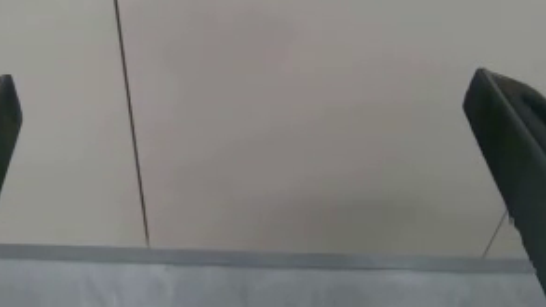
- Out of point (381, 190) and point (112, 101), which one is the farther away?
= point (381, 190)
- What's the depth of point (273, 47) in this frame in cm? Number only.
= 46.0
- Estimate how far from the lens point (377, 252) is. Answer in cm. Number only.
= 65.3
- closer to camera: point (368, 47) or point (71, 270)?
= point (368, 47)
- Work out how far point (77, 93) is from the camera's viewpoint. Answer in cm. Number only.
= 48.2
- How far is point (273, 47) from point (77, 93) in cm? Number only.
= 16.5
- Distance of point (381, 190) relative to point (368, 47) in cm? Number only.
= 16.8
